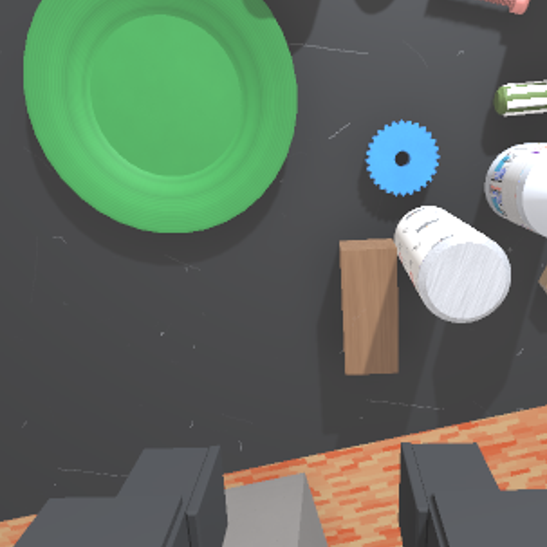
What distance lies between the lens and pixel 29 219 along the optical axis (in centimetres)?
44.1

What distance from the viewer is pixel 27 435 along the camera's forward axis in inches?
19.50

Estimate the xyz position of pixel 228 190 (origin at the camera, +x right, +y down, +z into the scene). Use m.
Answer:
(-0.034, -0.064, 0.402)

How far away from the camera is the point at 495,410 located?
43.4 centimetres

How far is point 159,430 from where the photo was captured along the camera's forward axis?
1.568 ft

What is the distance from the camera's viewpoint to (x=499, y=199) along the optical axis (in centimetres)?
35.6

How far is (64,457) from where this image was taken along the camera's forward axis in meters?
0.497

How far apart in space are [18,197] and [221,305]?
18.3cm

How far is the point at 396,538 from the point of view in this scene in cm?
143.0

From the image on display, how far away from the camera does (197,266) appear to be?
1.423 feet

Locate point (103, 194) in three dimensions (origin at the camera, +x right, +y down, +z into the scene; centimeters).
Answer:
(-13.0, -6.1, 41.4)

